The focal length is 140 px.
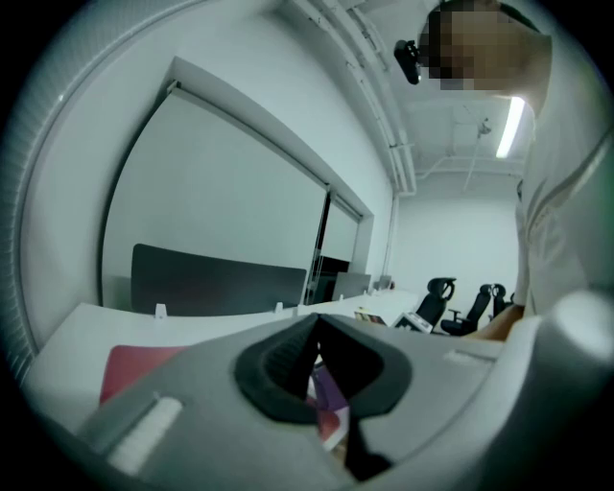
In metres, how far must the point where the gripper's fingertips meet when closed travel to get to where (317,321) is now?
0.011

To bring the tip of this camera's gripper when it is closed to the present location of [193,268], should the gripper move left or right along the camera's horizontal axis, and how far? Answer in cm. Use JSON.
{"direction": "left", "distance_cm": 45.1}

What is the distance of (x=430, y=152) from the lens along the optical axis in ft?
7.157

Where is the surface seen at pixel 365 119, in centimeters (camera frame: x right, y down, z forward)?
(73.4, -173.3, 156.8)

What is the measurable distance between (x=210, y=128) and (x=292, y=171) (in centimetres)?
60.2

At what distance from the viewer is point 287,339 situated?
0.236ft

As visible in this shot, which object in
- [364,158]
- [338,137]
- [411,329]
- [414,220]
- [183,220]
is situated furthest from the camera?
[414,220]

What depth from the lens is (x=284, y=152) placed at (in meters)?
0.931

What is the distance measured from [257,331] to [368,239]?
6.607 feet

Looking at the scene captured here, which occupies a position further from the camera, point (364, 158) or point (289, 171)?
point (364, 158)

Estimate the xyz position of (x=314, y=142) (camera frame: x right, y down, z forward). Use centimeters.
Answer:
(1.7, -74.1, 92.3)

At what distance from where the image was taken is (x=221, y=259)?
0.529m

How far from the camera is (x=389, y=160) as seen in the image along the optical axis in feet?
7.137

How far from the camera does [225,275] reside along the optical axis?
549 millimetres

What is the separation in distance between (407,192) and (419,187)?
437 millimetres

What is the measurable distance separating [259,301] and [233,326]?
190 mm

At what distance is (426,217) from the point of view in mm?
2615

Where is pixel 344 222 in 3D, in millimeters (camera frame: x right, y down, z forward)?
(405, -276, 1742)

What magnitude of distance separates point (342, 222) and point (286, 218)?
896 mm

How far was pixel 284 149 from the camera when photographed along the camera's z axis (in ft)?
3.036

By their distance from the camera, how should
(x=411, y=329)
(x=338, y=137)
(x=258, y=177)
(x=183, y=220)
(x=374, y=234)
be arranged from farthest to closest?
1. (x=374, y=234)
2. (x=338, y=137)
3. (x=258, y=177)
4. (x=183, y=220)
5. (x=411, y=329)

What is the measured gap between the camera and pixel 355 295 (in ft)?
5.045

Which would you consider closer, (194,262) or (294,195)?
(194,262)

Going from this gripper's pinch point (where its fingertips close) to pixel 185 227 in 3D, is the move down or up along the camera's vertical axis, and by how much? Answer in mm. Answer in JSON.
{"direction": "up", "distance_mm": 132}

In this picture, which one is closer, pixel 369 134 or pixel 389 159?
pixel 369 134

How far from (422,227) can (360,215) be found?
1.781 m

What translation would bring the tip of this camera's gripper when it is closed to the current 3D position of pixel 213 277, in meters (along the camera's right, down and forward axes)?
(-0.404, 0.081, 0.401)
